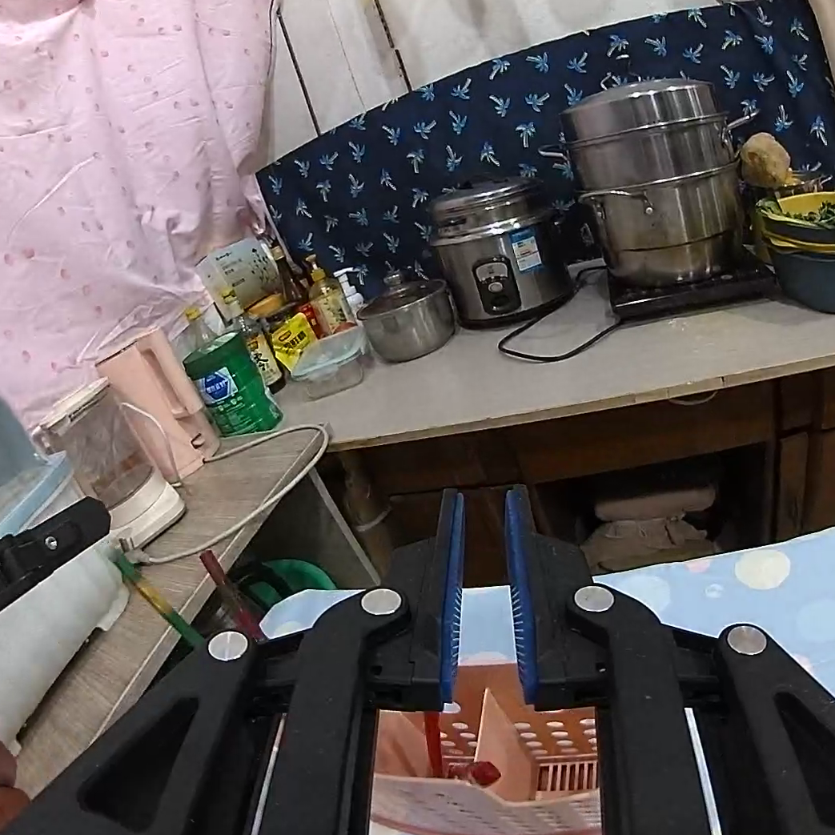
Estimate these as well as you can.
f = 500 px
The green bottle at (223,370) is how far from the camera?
Maybe 76.9 cm.
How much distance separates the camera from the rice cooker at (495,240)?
That's 86.1 cm.
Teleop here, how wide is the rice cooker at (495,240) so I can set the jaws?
Maybe 23.0 cm.
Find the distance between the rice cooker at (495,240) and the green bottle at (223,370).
roughly 52.8 cm
